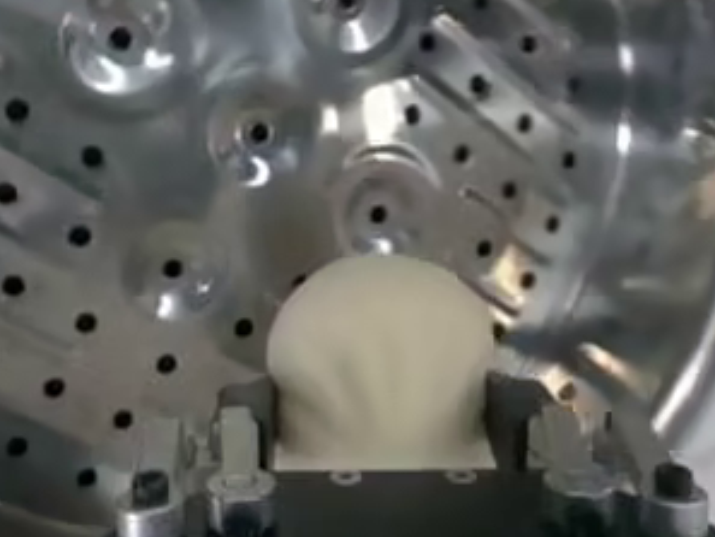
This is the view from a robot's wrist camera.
Say the depth of the baozi at 379,372. In meters, please. Format: JSON -> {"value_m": 0.230}
Of the two, the spot at 44,104 and the spot at 530,217, which is closest to the camera? Format: JSON -> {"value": "spot at 44,104"}
Which is closest to the camera between the spot at 566,514 and the spot at 672,270? Format: JSON -> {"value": "spot at 566,514"}
Tell me the distance between the camera and the spot at 169,49. In meters, please. Format: JSON -> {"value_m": 0.234}
Along the viewing direction, how far away is the spot at 665,502 (meters)? Format: JSON -> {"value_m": 0.154}
what depth is the spot at 547,518 at
In meters, please. Format: JSON -> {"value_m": 0.155}
Distance of the baozi at 379,372 relative to the spot at 566,514 (meters)? Format: JSON -> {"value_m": 0.086}
